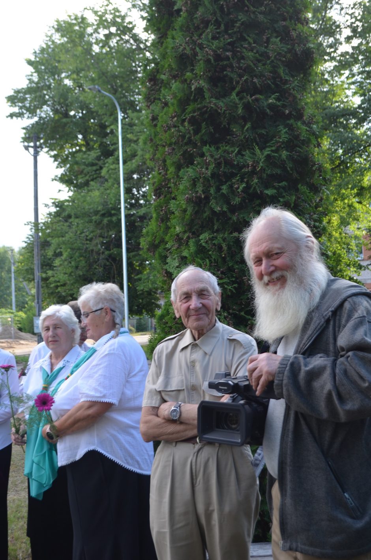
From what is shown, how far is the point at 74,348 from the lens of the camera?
4262 millimetres

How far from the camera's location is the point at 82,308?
364 centimetres

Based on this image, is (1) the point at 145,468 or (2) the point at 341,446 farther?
(1) the point at 145,468

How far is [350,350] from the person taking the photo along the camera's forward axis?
1778 mm

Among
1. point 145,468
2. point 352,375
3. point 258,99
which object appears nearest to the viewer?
point 352,375

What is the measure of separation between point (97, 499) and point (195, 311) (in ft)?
4.36

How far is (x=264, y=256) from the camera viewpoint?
7.22ft

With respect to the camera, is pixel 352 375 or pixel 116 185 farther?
pixel 116 185

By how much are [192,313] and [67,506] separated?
81.5 inches

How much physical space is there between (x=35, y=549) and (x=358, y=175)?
14246 millimetres

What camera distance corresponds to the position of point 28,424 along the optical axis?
3.54 m

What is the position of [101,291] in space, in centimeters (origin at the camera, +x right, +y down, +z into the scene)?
(-57, 8, 361)

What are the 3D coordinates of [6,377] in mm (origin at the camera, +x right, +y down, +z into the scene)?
(-1420, 775, 4203)

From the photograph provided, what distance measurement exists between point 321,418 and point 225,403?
37 cm

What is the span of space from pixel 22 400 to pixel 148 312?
67.6 ft

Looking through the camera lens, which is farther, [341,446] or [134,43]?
[134,43]

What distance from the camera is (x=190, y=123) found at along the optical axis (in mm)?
4727

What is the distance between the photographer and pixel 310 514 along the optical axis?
1835mm

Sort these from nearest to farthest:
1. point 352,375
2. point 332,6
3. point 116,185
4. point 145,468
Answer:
point 352,375 < point 145,468 < point 332,6 < point 116,185

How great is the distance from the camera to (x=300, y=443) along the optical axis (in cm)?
190

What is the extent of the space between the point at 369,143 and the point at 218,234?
13.1 meters

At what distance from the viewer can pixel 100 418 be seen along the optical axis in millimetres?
3285

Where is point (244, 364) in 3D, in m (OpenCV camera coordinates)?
(0.31, 0.44, 2.73)
